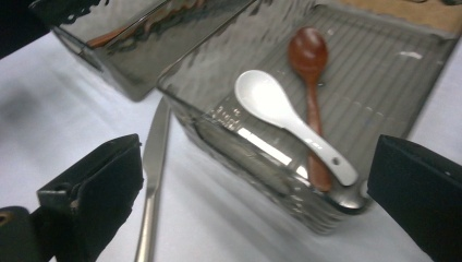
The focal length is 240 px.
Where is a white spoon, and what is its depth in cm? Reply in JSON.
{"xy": [260, 94], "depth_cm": 22.5}
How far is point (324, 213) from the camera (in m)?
0.128
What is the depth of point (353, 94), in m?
0.230
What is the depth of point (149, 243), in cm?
18.1
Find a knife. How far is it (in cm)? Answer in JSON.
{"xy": [156, 142], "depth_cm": 23.0}
